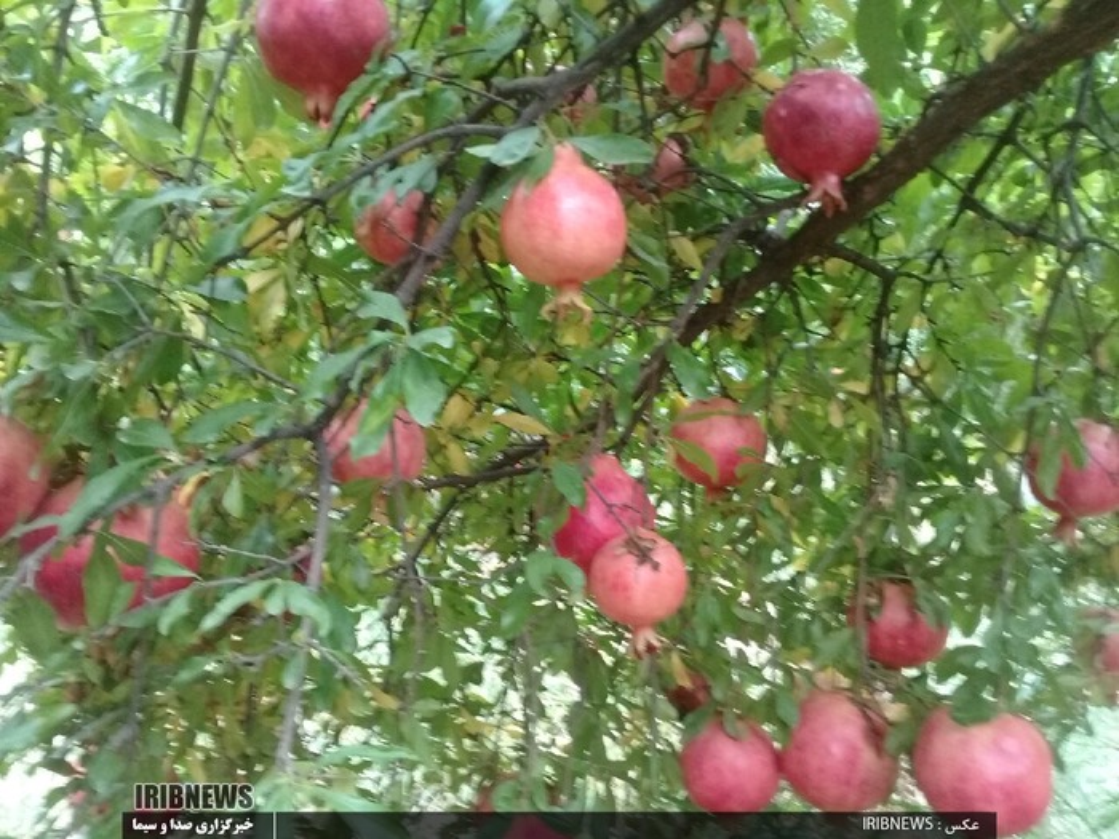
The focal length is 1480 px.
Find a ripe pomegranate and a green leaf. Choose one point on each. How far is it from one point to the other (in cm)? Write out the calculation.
Ripe pomegranate: at (565, 229), depth ~ 93.2 cm
Green leaf: at (104, 493), depth ~ 87.9 cm
Difference across the image ~ 31.9 cm
Depth difference = 93.2 - 87.9 = 5.3 cm
Total distance = sqrt(difference across the image**2 + depth difference**2) = sqrt(31.9**2 + 5.3**2) = 32.3 cm
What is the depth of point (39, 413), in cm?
100.5
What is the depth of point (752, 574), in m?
1.29
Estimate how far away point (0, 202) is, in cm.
113.6
